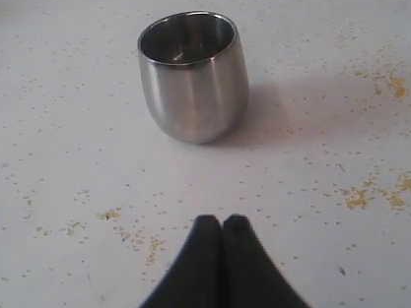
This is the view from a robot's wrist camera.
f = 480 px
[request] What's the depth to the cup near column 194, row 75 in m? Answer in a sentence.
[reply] The depth is 0.302 m.
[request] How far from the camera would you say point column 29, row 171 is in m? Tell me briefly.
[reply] 0.357 m or so.
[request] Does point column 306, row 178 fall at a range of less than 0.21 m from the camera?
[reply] Nope.
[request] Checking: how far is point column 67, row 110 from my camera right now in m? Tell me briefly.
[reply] Maybe 0.402 m.
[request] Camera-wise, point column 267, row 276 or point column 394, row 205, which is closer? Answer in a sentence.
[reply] Point column 267, row 276 sits closer.
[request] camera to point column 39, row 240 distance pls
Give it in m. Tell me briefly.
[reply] Roughly 0.312 m from the viewpoint.
